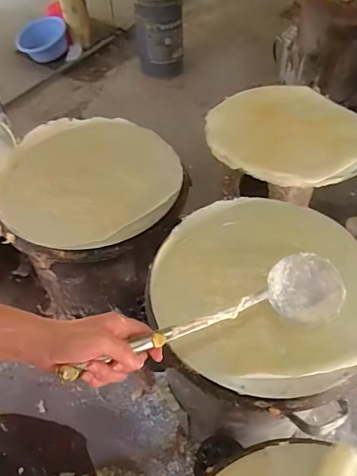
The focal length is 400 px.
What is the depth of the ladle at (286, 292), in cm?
47.0
